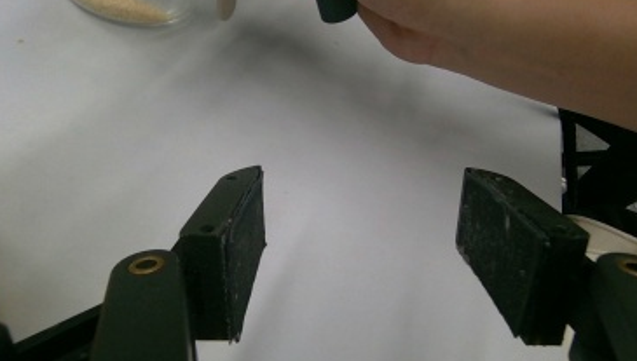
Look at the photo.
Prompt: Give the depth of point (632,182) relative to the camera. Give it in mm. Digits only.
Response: 438

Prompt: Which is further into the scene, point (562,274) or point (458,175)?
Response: point (458,175)

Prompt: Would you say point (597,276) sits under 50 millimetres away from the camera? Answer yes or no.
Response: No

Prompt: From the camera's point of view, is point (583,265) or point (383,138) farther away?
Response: point (383,138)

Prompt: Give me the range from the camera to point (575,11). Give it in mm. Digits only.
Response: 190

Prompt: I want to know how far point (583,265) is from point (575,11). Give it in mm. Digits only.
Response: 175

